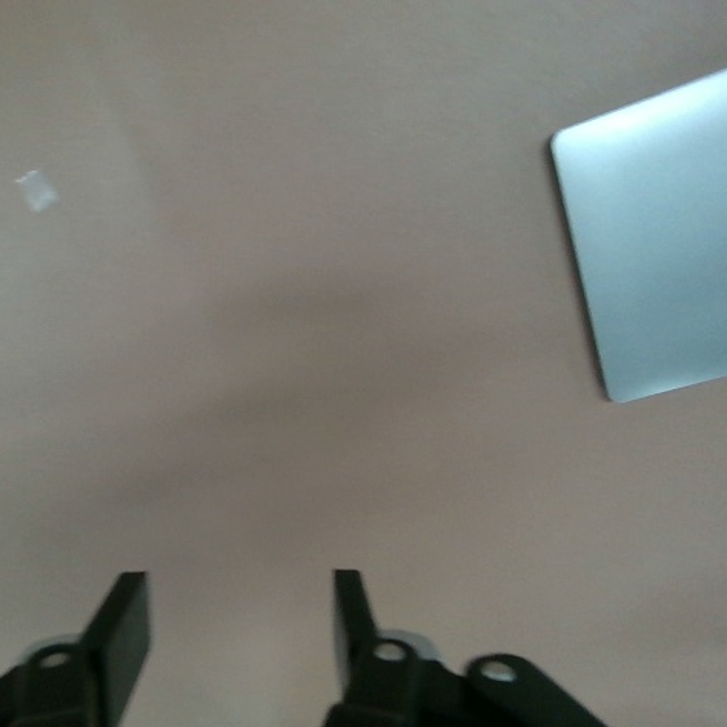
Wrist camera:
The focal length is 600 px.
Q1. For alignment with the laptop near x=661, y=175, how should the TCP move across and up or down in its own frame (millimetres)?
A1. 275 to the right and 178 up

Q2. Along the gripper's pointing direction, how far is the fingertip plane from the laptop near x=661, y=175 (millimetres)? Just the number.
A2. 261

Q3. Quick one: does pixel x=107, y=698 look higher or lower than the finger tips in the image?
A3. lower

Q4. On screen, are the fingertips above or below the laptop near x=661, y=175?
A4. below

